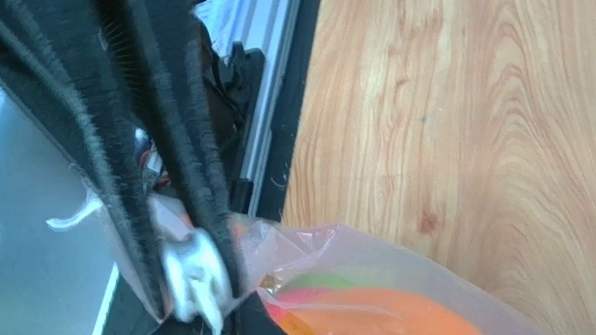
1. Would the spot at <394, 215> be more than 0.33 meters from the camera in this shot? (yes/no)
yes
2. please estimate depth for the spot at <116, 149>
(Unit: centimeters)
9.5
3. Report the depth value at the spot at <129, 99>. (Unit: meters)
0.098
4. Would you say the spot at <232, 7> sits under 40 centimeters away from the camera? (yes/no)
no
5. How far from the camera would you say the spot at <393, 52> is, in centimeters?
49.8
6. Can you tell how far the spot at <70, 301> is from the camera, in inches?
19.8
